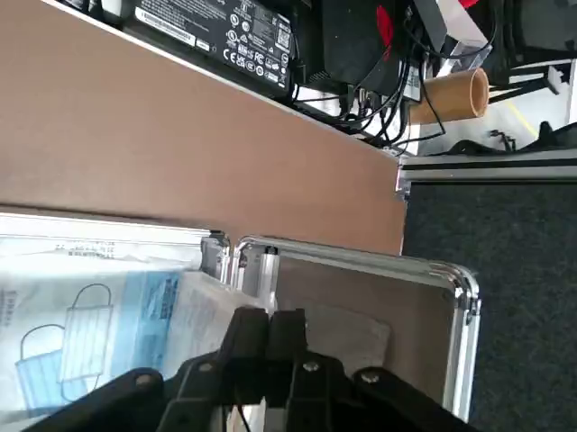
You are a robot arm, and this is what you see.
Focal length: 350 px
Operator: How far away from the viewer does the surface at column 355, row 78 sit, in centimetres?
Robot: 47.9 cm, roughly.
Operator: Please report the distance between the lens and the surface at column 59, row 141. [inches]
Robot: 11.1 in, roughly.
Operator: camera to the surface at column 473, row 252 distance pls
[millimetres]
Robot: I'd estimate 635 mm.
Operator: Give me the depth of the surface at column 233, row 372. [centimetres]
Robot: I'd say 11.2 cm.
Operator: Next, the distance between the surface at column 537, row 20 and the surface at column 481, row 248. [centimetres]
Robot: Somewhere around 166.3 cm.
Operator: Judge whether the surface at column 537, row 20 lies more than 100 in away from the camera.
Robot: no
